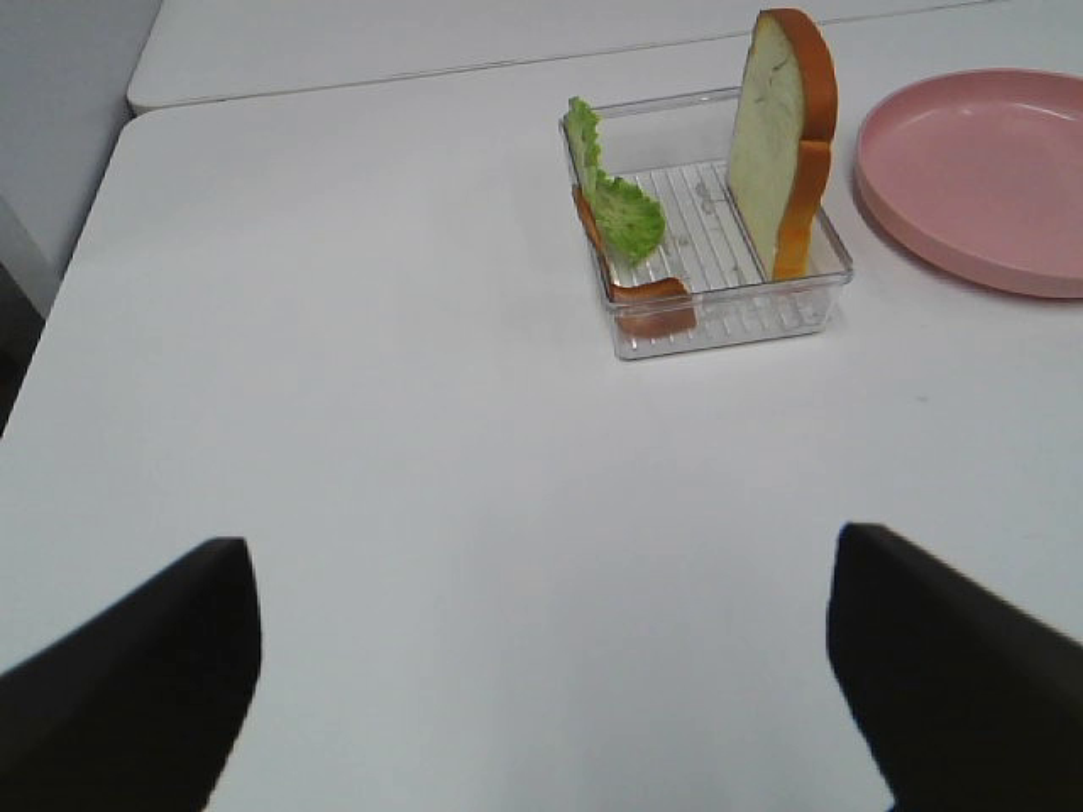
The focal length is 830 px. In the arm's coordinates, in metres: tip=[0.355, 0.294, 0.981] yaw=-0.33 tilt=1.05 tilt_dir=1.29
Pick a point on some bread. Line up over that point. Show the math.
Bread: pixel (787, 109)
Spot straight below the gripper: below the image
Error right in the image ≈ 0.123 m
Error up in the image ≈ 0.336 m
Image right, in the arm's axes = (cos(yaw), sin(yaw)) = (cos(-0.33), sin(-0.33)) = (0.946, -0.324)
Image up, in the arm's axes = (-sin(yaw), cos(yaw)) = (0.324, 0.946)
Move = error right * image right + error up * image up = 0.123 * (0.946, -0.324) + 0.336 * (0.324, 0.946) = (0.225, 0.278) m
New position = tip + move = (0.355, 0.294) + (0.225, 0.278) = (0.580, 0.572) m
Length of the move = sqrt(0.225^2 + 0.278^2) = 0.358 m
Already lined up (within 0.02 m)? 0.358 >= 0.02, so no
